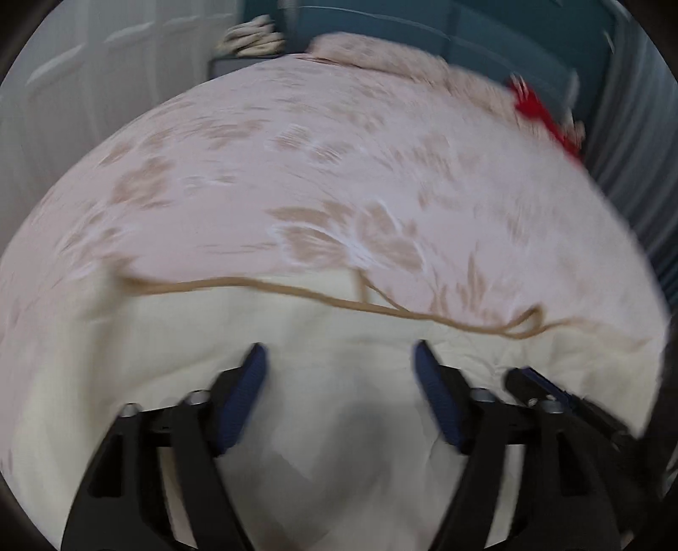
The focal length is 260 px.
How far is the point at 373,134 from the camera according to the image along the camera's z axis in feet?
1.289

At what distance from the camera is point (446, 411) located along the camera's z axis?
0.235 feet

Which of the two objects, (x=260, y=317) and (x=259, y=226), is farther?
(x=259, y=226)

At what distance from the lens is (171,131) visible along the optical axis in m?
0.320

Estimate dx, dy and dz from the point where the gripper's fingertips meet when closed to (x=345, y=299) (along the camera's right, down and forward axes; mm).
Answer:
(5, -19, 43)

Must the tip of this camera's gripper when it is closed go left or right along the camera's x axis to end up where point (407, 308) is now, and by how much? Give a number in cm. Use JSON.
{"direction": "right", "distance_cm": 5.5}

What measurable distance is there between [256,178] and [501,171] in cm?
46.2

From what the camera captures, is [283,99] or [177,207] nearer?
[177,207]

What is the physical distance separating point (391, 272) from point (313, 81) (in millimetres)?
685

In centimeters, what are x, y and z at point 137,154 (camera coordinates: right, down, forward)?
(-30.0, -18.1, 27.1)

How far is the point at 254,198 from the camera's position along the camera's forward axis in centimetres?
24.8

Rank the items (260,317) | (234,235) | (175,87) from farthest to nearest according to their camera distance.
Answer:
(175,87) > (234,235) > (260,317)

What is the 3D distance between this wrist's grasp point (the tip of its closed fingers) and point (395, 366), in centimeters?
4.6

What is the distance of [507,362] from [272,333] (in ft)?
0.565

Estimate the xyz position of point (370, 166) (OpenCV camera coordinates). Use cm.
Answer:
(4.1, -14.5, 32.2)

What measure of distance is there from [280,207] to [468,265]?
0.643ft

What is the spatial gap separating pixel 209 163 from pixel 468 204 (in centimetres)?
34.0

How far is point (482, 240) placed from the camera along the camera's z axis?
10.64 inches

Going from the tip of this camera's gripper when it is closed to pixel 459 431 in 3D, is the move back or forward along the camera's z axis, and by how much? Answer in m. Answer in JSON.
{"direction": "back", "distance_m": 0.071}

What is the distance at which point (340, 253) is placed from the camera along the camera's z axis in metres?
0.224

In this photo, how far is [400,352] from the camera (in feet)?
0.509

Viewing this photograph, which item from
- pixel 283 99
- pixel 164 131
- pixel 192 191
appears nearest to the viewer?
pixel 192 191

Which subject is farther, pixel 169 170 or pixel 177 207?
pixel 169 170

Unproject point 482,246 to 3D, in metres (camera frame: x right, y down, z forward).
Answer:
(0.163, -0.034, 0.264)

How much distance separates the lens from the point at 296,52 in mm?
1104

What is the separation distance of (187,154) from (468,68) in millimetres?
1612

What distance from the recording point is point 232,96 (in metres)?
0.451
